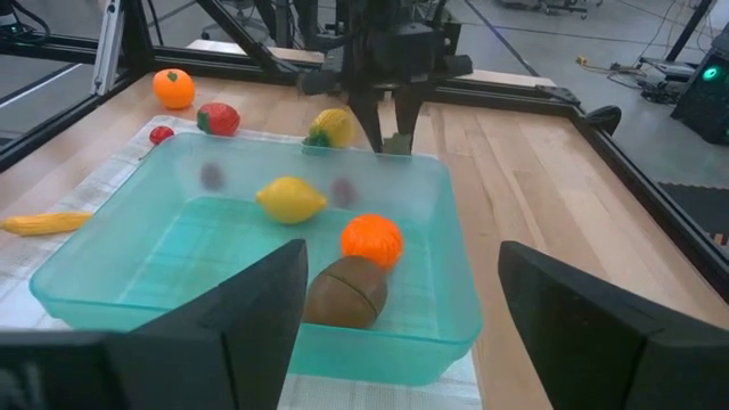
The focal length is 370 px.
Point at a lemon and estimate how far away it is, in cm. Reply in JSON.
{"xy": [289, 199], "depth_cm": 32.8}
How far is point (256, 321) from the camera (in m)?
0.074
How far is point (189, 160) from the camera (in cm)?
34.5
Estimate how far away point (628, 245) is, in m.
0.378
